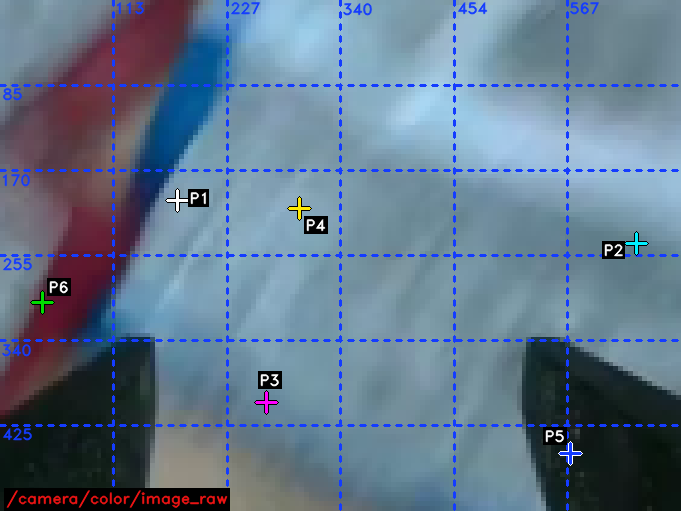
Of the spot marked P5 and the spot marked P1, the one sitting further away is the spot marked P1.
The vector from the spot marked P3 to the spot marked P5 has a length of 6.5 centimetres.
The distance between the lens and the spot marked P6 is 14.6 centimetres.
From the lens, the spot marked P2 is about 13.2 centimetres away.
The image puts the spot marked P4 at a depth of 14.4 centimetres.
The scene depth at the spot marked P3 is 14.8 centimetres.
